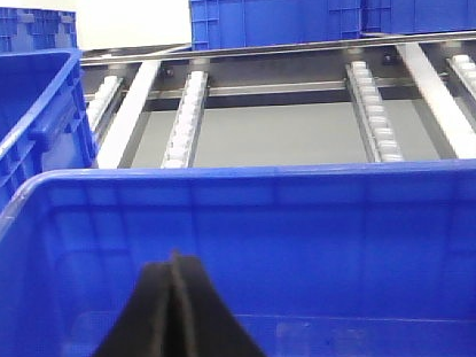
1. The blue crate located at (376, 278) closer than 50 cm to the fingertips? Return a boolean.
True
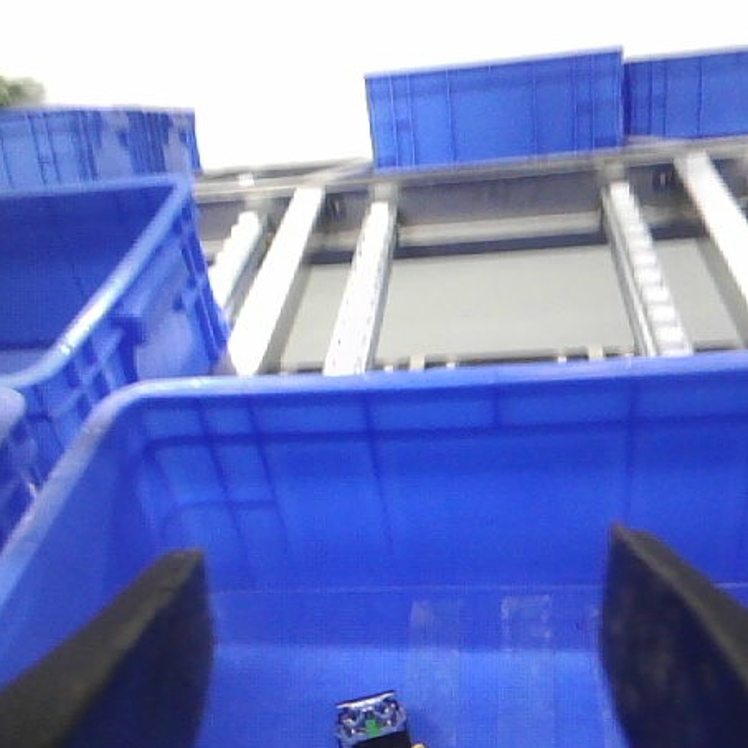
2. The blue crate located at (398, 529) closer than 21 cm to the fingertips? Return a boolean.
False
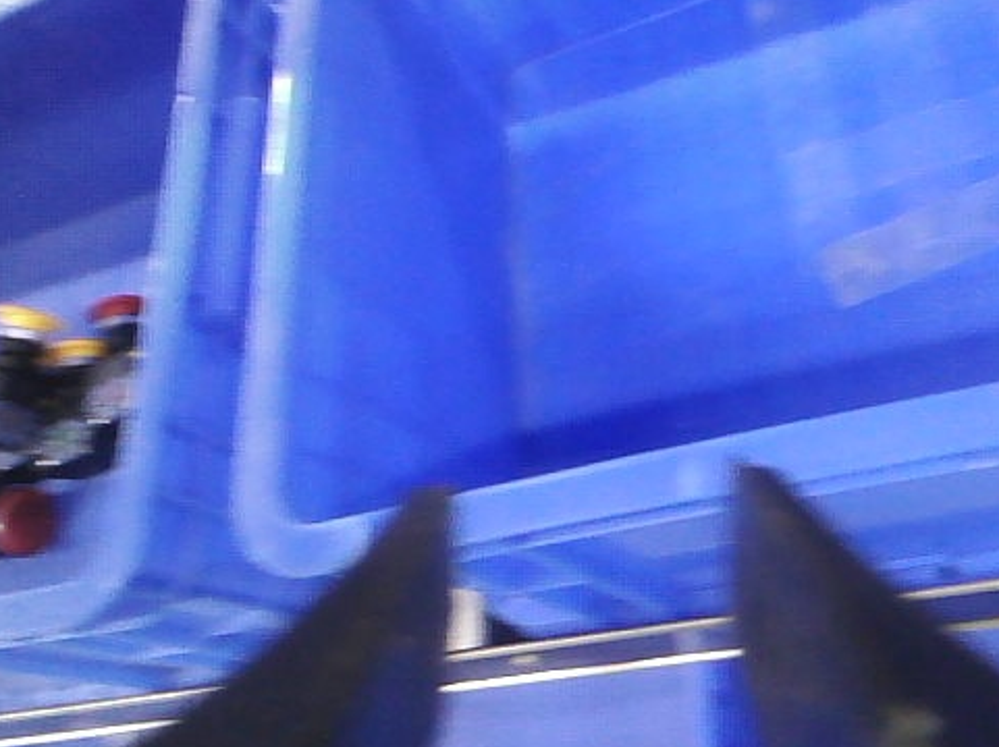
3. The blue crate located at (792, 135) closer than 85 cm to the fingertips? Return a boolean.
True
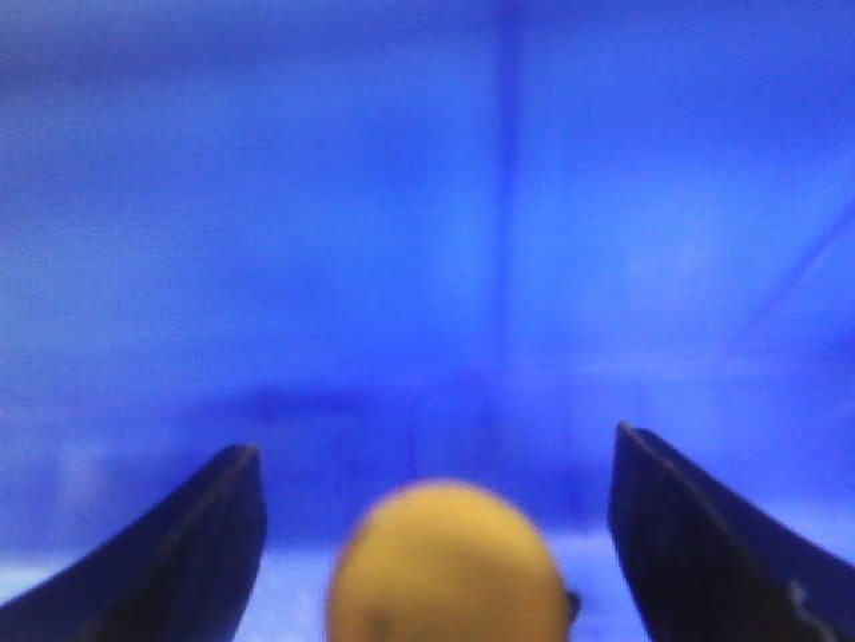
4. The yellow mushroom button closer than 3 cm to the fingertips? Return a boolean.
True
